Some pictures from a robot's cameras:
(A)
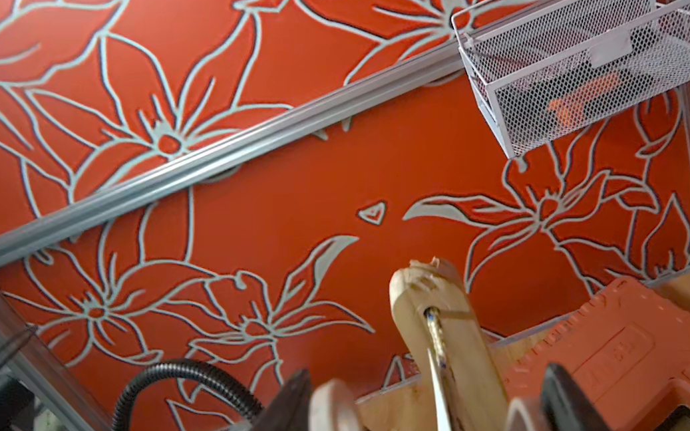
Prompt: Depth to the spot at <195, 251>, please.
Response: 71.3 cm

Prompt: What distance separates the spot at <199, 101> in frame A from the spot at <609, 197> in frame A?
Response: 59.8 cm

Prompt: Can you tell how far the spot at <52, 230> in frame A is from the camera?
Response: 68.3 cm

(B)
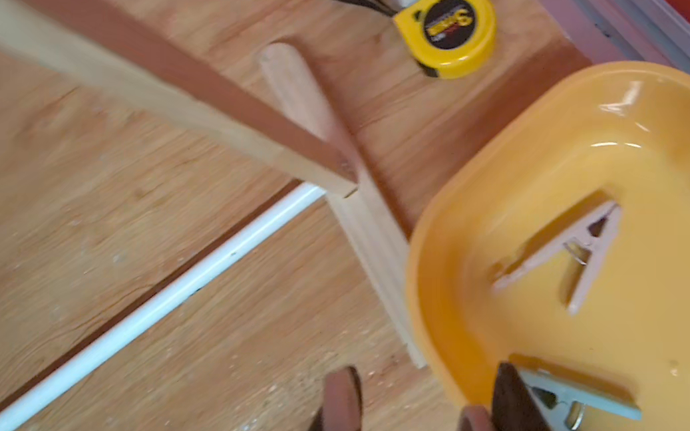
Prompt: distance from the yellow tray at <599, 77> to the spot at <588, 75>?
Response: 0.5 cm

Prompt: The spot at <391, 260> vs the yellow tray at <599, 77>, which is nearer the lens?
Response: The yellow tray at <599, 77>

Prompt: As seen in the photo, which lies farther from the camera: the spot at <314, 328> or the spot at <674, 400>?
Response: The spot at <314, 328>

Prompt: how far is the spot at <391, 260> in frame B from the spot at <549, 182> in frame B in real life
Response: 9.9 cm

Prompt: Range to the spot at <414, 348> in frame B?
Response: 25.0 cm

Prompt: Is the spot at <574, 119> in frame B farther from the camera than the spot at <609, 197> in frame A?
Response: No

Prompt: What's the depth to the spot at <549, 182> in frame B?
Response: 23.8 cm

